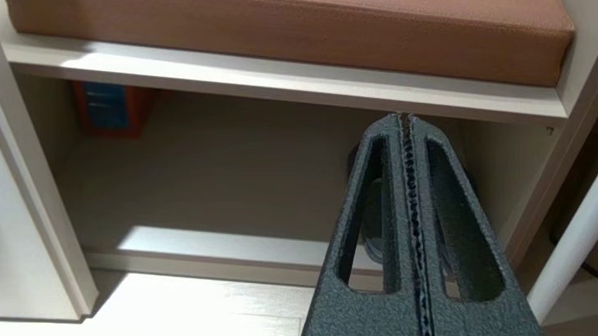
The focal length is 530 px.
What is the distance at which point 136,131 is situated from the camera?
1062mm

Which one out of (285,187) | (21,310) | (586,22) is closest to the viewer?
(586,22)

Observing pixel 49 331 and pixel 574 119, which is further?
pixel 49 331

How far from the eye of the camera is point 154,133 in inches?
42.37

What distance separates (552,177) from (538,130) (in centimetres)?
6.6

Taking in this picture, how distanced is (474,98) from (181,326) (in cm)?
57.0

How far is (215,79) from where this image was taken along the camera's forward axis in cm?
63.5

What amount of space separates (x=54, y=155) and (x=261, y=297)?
434mm

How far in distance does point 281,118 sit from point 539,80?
0.586m

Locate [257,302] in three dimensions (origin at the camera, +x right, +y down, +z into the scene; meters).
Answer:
(-0.066, 0.224, 0.891)

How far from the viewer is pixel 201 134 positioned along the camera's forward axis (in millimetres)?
1078

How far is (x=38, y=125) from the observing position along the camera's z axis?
890 millimetres

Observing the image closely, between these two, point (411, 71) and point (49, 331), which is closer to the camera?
point (411, 71)

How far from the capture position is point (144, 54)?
0.662 m

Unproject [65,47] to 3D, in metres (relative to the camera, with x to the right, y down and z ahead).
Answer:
(-0.279, -0.146, 0.663)

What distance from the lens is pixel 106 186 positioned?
98.2cm

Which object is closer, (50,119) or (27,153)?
(27,153)

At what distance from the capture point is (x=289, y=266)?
885mm

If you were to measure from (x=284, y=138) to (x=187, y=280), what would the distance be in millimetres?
338

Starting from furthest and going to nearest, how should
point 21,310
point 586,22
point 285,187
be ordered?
point 285,187 → point 21,310 → point 586,22

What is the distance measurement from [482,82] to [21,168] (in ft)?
1.856

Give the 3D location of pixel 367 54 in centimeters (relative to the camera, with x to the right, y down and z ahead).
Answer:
(8.6, -14.0, 64.5)

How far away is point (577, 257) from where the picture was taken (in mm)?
645
